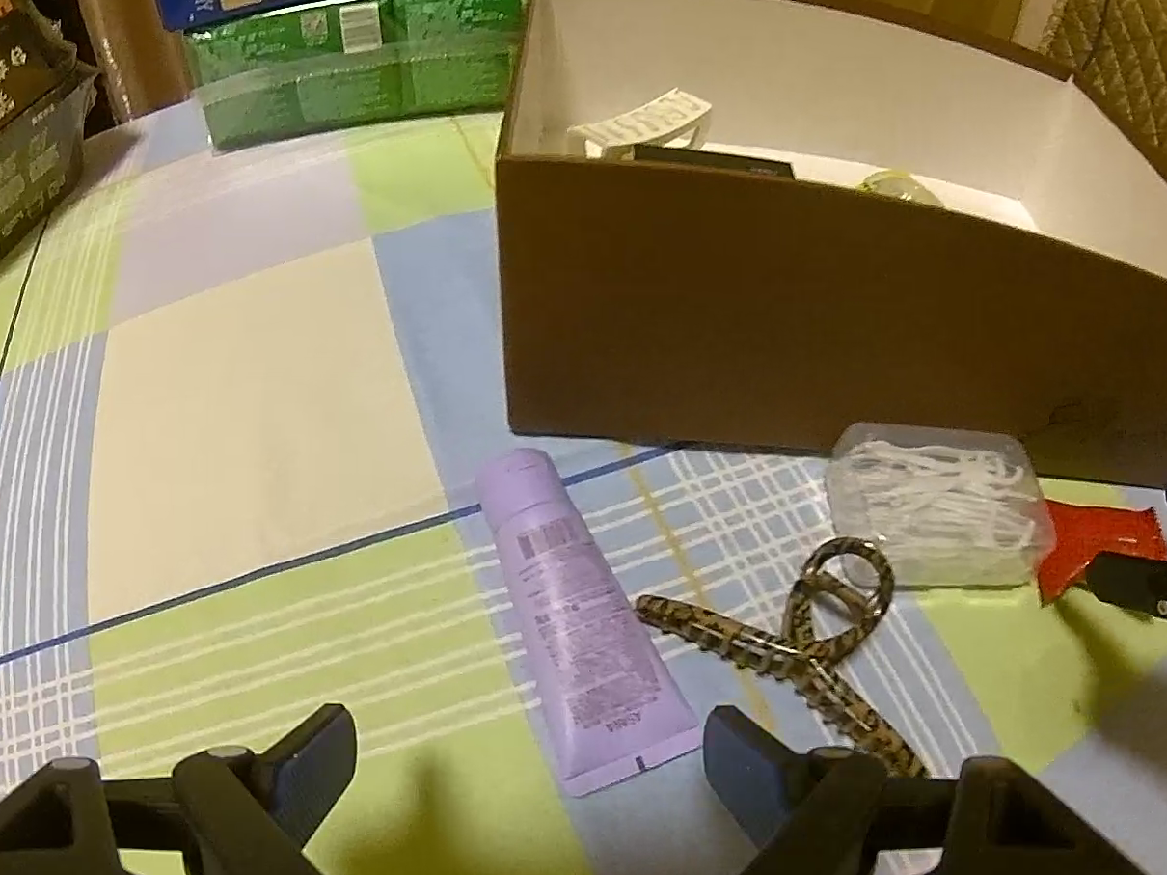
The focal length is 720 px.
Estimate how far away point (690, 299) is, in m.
0.21
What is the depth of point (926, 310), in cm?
19.8
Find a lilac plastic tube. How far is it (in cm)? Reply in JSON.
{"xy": [579, 620], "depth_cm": 22.0}
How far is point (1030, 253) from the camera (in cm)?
16.8
